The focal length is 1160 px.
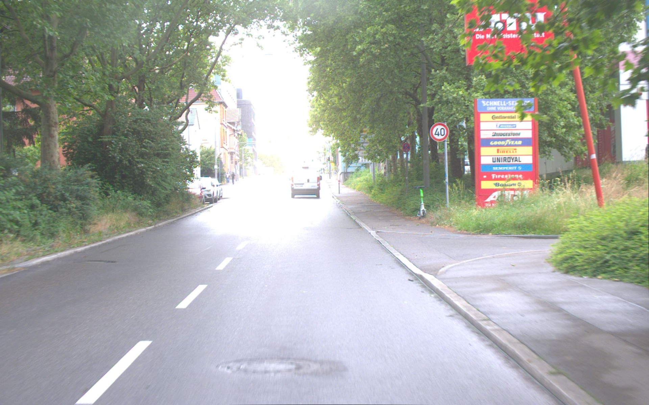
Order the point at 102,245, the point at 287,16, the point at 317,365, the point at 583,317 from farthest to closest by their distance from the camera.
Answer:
the point at 287,16 > the point at 102,245 > the point at 583,317 > the point at 317,365

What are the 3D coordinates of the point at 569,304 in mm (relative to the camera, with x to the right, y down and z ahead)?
(2792, 1189, 13069)

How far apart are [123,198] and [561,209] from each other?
13.4 m

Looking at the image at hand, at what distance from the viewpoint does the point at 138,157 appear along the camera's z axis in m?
38.3

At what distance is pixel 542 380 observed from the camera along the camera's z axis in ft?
28.9

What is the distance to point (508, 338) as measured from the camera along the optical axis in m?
10.7

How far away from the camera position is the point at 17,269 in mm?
19115

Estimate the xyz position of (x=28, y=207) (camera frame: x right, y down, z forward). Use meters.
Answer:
(-5.89, 0.17, 23.24)

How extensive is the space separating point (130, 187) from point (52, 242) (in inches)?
573

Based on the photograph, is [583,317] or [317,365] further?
[583,317]

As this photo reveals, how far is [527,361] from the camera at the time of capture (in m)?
9.53

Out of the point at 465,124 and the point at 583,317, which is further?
the point at 465,124

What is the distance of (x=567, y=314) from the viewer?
12.2m

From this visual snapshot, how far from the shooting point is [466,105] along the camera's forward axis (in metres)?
39.2

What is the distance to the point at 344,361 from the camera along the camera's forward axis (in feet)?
32.8

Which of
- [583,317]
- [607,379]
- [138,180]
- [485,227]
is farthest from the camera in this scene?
[138,180]

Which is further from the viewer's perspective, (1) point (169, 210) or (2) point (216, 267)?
(1) point (169, 210)

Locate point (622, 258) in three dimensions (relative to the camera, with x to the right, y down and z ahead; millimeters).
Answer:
(4092, 808, 15813)

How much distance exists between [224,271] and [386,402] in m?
11.4

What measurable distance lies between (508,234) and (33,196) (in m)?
11.7

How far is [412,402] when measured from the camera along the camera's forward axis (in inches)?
317

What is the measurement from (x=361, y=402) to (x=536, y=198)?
26049 millimetres

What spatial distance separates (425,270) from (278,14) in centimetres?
3457
